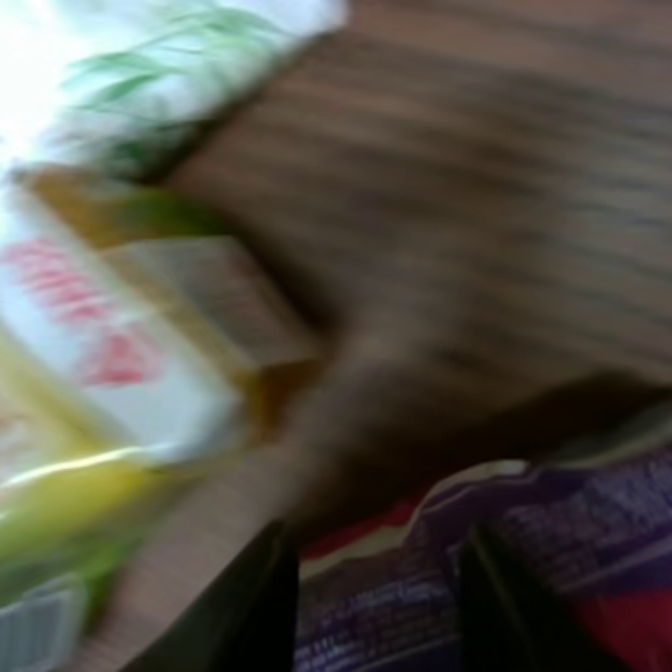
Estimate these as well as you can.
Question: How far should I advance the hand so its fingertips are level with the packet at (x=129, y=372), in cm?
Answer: ~1.0 cm

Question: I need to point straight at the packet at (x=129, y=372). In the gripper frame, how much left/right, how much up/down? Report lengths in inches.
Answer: left by 1.5 in, then up by 1.1 in

